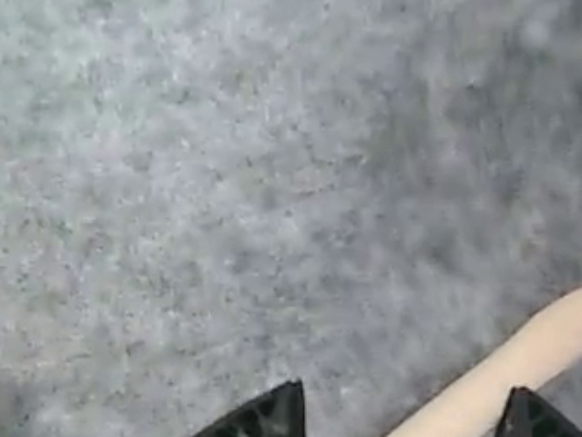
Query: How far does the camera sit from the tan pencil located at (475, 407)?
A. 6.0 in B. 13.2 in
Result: A
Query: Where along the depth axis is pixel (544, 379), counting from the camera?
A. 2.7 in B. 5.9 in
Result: B
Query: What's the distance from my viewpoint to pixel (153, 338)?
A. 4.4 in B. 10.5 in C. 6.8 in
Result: C
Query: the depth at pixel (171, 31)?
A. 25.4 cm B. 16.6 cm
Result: B
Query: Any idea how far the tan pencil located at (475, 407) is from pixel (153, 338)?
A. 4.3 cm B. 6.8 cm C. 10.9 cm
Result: B
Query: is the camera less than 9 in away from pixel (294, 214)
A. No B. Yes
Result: B
